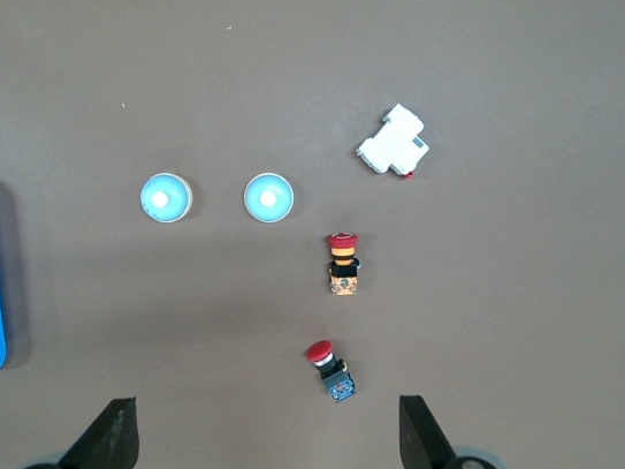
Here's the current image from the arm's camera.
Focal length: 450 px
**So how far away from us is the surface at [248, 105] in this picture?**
Close to 0.569 m.

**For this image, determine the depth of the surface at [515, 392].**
Somewhere near 0.630 m.

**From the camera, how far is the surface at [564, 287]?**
About 0.612 m.

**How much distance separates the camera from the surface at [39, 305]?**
Roughly 0.594 m from the viewpoint.

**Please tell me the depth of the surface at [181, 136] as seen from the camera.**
It's 0.572 m away.

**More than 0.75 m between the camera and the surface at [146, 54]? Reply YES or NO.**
NO

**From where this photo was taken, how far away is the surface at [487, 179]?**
I'd estimate 0.590 m.

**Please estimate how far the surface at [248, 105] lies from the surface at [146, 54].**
The distance is about 0.142 m.

